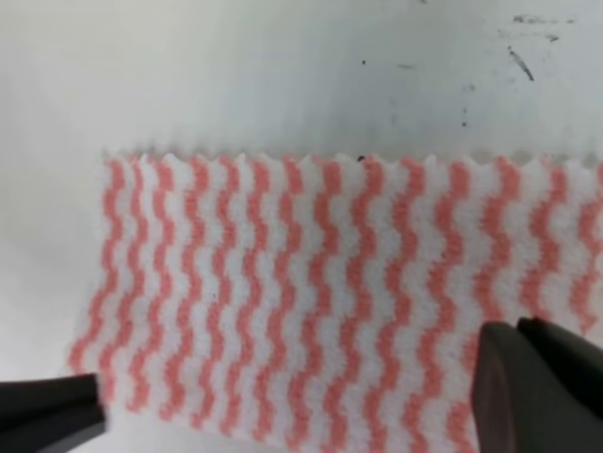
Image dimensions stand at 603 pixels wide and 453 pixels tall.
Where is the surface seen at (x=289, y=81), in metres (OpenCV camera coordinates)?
(-0.001, -0.063, 0.224)

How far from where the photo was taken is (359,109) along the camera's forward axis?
0.21 m

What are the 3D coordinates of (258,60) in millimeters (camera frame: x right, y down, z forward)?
(-13, -73, 231)

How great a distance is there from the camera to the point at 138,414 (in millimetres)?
241

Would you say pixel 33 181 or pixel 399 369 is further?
pixel 33 181

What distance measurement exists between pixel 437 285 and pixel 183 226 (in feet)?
0.35

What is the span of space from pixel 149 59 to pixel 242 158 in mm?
69

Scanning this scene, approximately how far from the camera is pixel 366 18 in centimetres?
21.2

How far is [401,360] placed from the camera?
0.20 meters

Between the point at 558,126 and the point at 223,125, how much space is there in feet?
0.41

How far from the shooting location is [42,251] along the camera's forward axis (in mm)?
275

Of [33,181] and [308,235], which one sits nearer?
[308,235]

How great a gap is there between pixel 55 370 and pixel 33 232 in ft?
0.22

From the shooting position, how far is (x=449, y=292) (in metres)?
0.19

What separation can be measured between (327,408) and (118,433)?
99 mm

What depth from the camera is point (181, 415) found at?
0.23 metres

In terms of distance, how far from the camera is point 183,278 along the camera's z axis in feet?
0.78

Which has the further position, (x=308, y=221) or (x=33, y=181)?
(x=33, y=181)

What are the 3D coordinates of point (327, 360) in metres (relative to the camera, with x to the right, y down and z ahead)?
(0.013, 0.042, 0.207)

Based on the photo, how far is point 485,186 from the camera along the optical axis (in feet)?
0.62

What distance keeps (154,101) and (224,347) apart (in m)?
0.11
